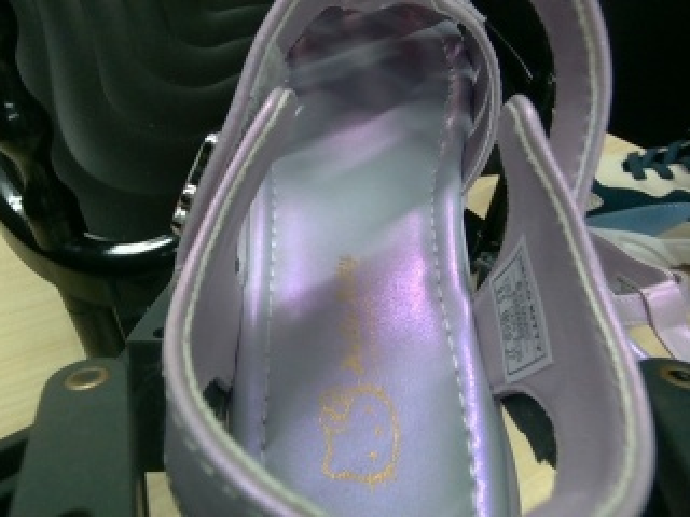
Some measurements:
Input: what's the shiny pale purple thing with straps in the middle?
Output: a child's sandal
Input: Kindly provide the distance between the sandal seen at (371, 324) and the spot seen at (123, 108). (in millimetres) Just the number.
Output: 163
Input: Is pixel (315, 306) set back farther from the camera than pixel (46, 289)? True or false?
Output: False
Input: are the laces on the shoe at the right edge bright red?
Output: No, the laces on that shoe are dark blue.
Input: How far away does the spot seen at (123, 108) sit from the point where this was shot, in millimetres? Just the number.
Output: 195
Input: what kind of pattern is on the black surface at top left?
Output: wavy, curved ridges
